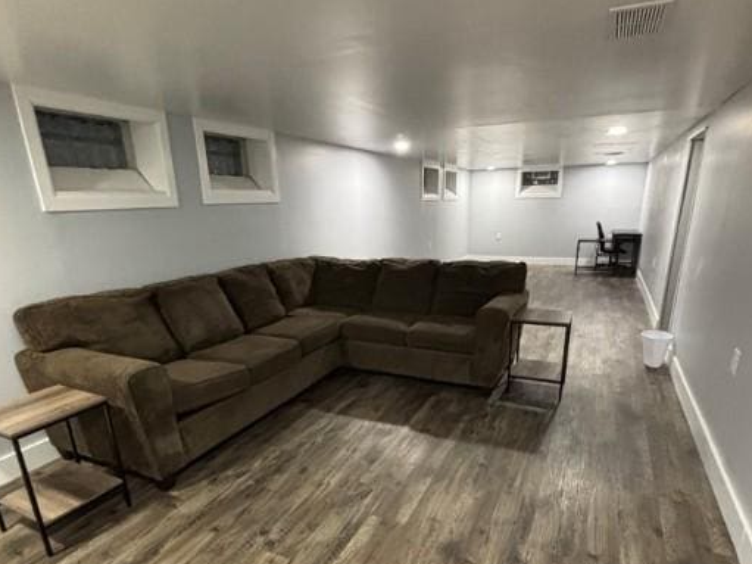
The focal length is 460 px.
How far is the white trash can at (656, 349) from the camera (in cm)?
394.1
